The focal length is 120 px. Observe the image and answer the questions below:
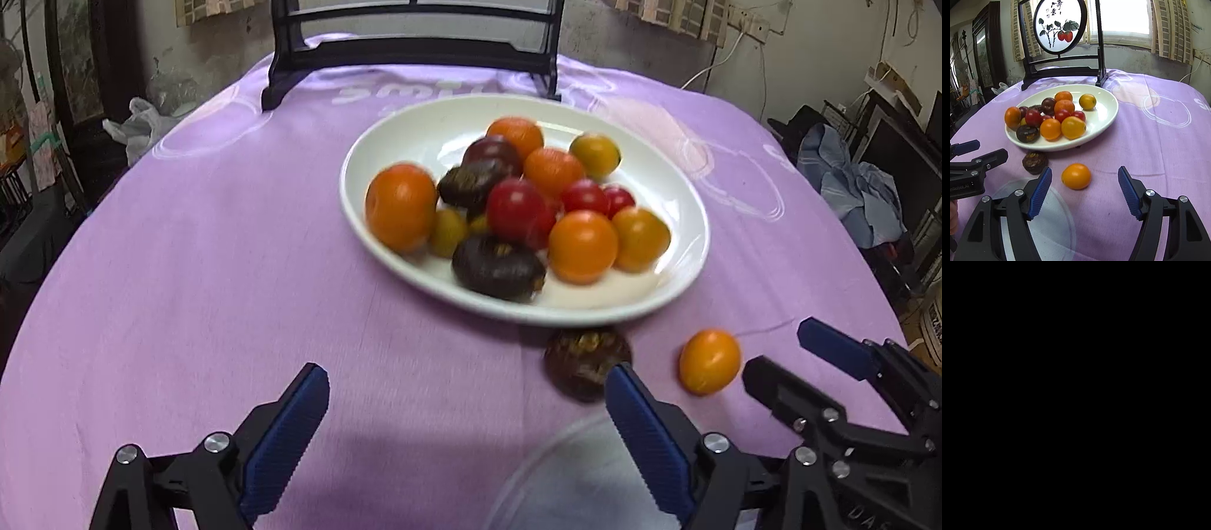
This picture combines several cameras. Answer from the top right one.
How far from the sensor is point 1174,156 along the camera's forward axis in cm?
16.4

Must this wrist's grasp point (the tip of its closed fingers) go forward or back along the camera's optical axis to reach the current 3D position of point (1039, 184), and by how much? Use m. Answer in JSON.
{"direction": "back", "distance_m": 0.040}

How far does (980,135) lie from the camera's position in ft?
0.898

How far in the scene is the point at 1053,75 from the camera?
0.488 m

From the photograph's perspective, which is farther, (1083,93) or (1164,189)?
(1083,93)

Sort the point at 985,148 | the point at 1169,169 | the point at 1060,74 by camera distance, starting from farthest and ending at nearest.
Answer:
the point at 1060,74 → the point at 985,148 → the point at 1169,169

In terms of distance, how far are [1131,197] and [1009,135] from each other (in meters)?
0.220

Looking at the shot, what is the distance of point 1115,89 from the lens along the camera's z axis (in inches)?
14.62

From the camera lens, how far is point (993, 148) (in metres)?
0.231

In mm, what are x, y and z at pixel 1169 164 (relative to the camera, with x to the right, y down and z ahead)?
(145, 53, 158)

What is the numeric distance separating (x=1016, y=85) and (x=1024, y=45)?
204 mm

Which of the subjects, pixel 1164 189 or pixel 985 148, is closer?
pixel 1164 189

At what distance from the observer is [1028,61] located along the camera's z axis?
47.3 centimetres

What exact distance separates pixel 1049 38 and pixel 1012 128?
1.332 feet

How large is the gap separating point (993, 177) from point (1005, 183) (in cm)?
3.5

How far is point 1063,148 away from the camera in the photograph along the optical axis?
0.187 meters

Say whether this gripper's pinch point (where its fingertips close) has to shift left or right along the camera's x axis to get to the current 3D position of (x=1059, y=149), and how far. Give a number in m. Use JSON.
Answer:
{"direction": "left", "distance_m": 0.039}

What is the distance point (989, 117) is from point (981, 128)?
0.179ft

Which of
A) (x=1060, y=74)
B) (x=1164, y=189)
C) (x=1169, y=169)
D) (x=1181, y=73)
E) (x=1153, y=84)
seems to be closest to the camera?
(x=1164, y=189)

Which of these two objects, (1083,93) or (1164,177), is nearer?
(1164,177)

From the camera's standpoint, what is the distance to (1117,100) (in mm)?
321

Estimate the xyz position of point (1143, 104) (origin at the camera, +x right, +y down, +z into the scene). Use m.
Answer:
(0.164, -0.069, 0.287)

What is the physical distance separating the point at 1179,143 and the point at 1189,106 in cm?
18.2

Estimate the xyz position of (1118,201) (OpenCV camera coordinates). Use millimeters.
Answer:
(48, 91, 135)

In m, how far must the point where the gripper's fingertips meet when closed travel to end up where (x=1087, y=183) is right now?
0.031

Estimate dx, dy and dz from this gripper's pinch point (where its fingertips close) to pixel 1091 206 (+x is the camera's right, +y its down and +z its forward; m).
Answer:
(0.007, 0.053, 0.007)

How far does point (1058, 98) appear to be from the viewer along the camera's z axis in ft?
0.940
